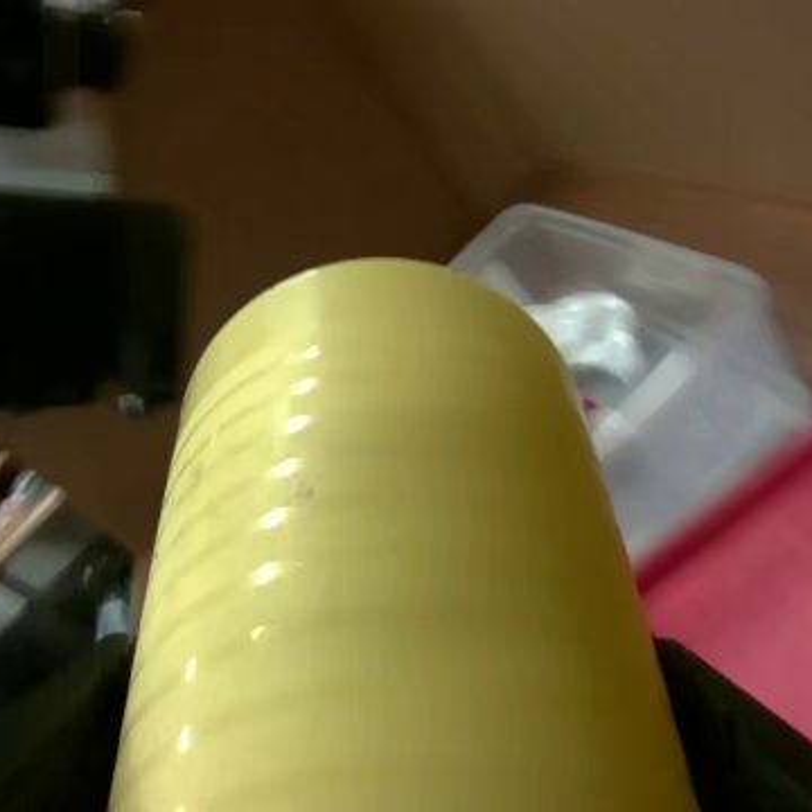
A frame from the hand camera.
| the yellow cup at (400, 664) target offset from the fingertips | right by 0.1 cm, then up by 2.2 cm, then back by 2.1 cm |
